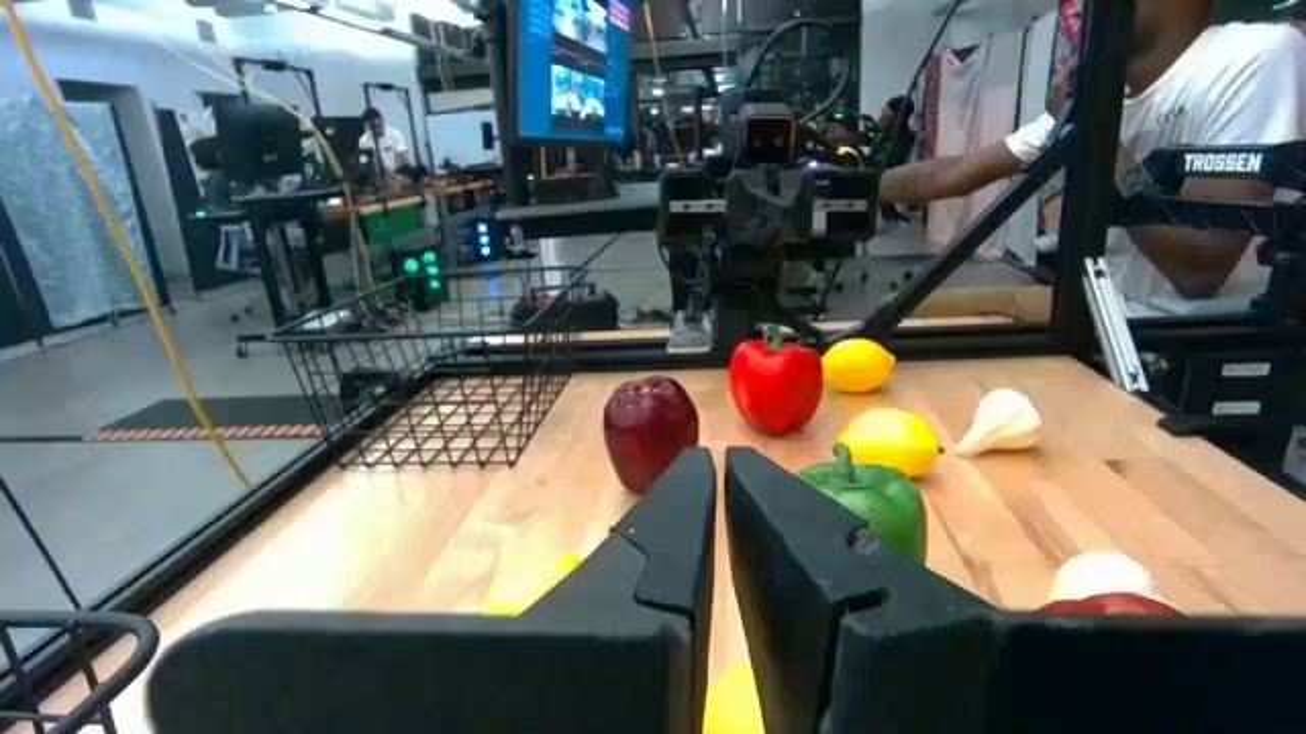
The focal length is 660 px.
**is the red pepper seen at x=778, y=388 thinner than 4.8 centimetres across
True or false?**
False

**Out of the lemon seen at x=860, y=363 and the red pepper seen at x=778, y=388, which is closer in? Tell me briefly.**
The red pepper, I think.

